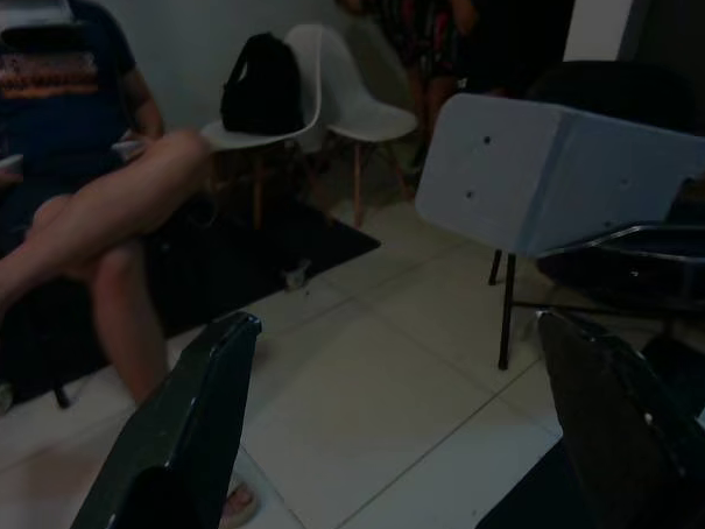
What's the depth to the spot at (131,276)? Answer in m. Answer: 0.842 m
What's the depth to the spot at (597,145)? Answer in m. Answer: 0.126 m
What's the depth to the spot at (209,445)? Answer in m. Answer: 0.076 m
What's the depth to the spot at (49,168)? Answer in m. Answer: 0.983 m
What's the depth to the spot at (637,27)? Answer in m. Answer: 1.192 m
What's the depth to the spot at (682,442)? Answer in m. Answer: 0.066 m
